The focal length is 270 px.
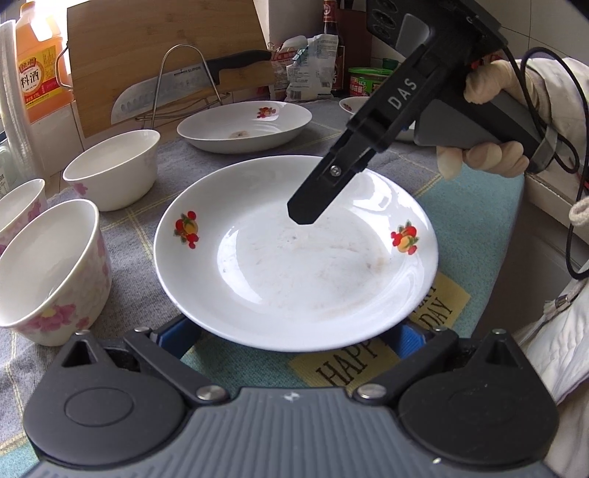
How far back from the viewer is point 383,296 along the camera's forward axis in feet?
0.489

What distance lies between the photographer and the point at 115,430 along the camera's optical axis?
37 mm

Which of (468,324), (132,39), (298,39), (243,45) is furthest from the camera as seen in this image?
(298,39)

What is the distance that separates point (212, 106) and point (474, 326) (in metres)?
0.462

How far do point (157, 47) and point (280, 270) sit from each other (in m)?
0.404

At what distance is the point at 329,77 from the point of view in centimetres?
48.9

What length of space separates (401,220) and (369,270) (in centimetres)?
4.6

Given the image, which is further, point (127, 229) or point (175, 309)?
point (127, 229)

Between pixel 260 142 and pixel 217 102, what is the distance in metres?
0.197

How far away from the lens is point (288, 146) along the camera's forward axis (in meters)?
0.327

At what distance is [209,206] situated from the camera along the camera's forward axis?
20.1cm

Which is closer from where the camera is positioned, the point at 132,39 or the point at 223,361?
the point at 223,361

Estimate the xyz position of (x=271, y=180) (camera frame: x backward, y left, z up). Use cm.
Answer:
(-22.7, 1.6, 5.6)

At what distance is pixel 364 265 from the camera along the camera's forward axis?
17.3 centimetres

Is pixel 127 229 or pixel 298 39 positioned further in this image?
pixel 298 39

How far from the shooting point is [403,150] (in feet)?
1.076

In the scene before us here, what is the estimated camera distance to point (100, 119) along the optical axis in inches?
11.29

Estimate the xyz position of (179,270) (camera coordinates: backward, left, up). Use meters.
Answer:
(-0.147, 0.064, -0.014)

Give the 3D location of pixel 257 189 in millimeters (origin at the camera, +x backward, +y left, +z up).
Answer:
(-223, 28, 47)

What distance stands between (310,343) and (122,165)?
201 millimetres

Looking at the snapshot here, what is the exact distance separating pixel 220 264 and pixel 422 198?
0.197 m

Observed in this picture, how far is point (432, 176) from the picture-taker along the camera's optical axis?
0.280 m

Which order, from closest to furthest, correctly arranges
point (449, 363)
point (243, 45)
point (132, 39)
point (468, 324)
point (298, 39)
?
1. point (449, 363)
2. point (468, 324)
3. point (132, 39)
4. point (243, 45)
5. point (298, 39)
